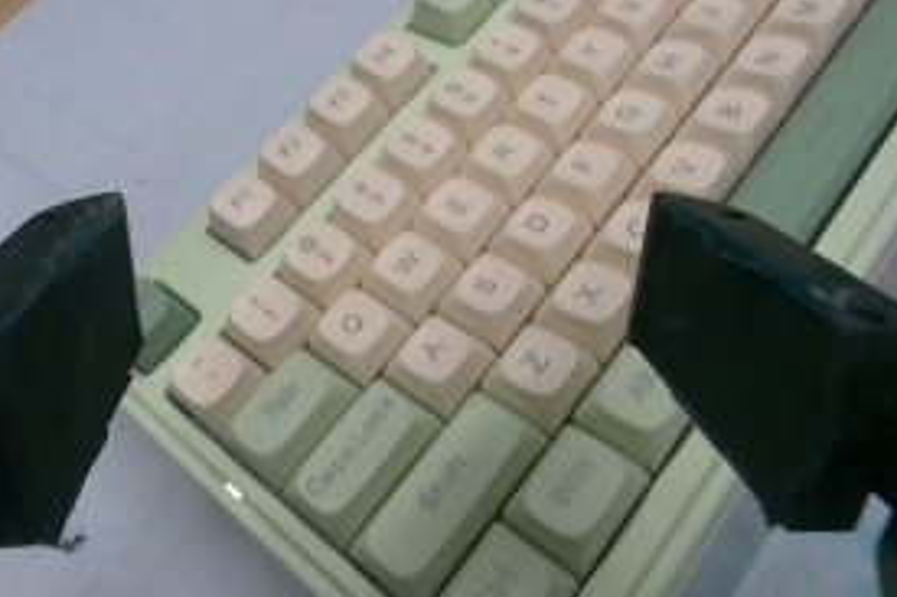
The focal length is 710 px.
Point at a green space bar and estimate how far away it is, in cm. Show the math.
Location: (813, 161)
Edges: (827, 70), (894, 116)
Span in the image = sqrt((894 - 827)^2 + (116 - 70)^2) = 81 px
Physical span ≈ 1.7 cm
Depth = focal length * physical span / span in the image = 710 * 1.7 / 81 = 14.9 cm
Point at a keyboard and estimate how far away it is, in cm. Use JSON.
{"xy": [738, 47], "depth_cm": 17.5}
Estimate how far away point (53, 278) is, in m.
0.082
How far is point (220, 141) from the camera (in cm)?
25.6
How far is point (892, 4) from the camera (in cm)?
16.4
